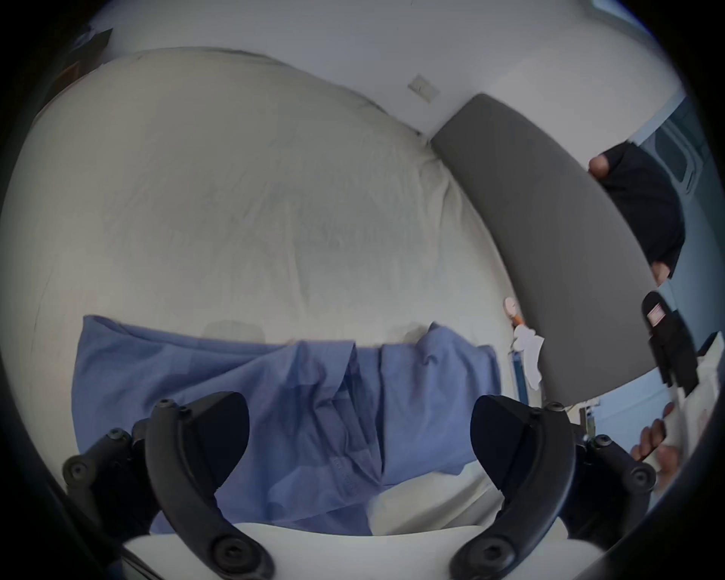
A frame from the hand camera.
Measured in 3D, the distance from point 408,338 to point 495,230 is 71.9 cm.
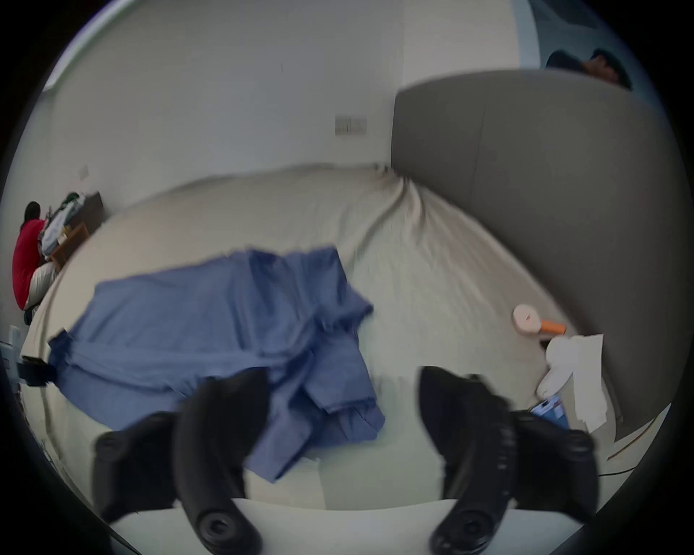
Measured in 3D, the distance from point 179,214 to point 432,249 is 82.2 cm.
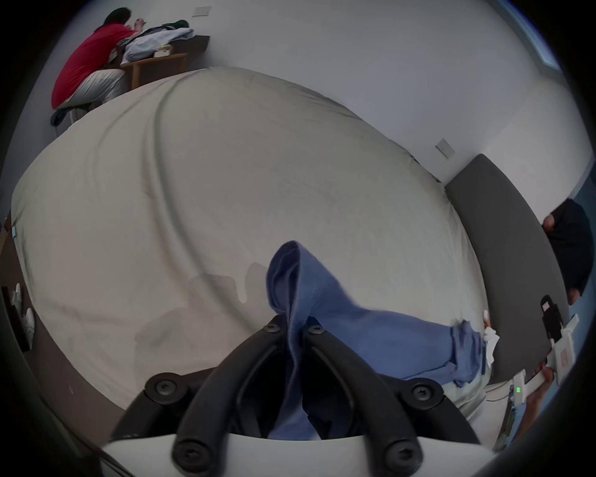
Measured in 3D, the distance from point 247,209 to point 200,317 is 16.9 cm.
